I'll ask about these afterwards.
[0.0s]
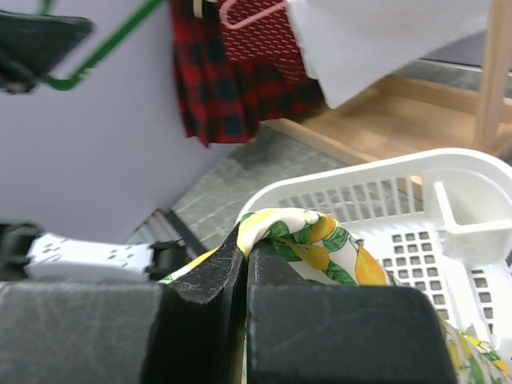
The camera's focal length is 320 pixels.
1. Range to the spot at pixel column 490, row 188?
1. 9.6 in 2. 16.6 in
2
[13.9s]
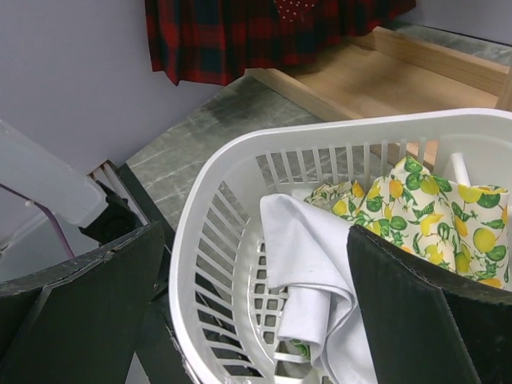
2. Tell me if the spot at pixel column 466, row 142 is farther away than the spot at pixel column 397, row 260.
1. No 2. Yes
2
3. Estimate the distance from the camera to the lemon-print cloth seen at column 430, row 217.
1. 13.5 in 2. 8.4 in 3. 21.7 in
1
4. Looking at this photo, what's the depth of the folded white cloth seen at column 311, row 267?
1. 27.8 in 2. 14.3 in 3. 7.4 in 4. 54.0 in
2
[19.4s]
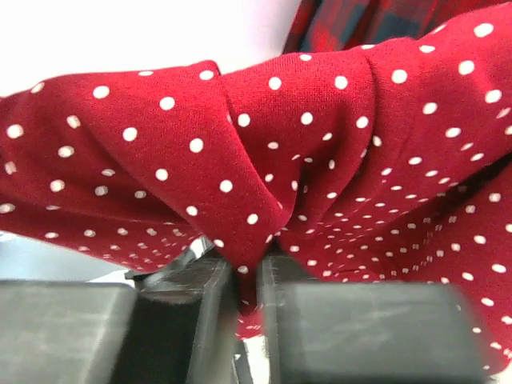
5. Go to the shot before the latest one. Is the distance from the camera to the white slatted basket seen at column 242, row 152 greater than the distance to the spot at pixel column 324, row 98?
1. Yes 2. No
2
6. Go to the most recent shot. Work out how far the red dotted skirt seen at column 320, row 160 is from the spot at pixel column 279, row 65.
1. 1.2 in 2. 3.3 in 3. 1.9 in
1
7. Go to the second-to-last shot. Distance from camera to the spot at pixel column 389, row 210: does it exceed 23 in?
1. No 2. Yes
1
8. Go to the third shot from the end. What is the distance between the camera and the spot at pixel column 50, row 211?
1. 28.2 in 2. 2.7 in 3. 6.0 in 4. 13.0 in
1
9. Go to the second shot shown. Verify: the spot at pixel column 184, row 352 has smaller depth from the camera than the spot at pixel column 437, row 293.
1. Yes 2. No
2
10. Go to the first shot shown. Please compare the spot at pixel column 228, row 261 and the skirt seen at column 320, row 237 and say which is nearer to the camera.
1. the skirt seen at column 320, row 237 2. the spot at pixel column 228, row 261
2
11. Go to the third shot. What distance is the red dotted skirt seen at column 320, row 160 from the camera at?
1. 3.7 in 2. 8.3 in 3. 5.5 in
1
